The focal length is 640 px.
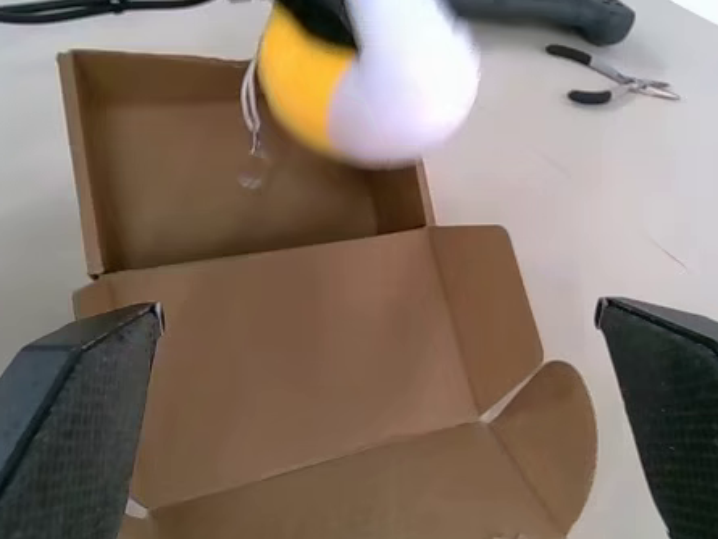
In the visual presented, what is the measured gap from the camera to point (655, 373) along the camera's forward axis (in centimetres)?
8.5

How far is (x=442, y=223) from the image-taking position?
0.373 meters

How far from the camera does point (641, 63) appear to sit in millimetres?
566

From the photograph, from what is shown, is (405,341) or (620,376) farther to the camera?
(405,341)

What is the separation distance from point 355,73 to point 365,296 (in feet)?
0.322

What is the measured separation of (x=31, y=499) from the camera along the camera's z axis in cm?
5.9

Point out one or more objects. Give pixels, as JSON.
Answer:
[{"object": "box", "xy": [283, 357]}]

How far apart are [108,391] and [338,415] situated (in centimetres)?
18.5

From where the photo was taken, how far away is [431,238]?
0.970 ft

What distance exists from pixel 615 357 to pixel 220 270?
0.181 metres

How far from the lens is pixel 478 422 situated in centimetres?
27.4

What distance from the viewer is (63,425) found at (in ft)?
0.218

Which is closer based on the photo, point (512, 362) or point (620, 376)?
point (620, 376)

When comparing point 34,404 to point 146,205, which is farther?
point 146,205

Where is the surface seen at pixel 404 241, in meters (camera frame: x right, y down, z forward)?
(0.020, -0.013, 0.290)

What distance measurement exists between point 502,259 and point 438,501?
10.2 cm

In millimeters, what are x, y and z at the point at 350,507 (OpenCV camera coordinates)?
(-3, 87, 231)

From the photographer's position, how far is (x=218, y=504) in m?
0.228
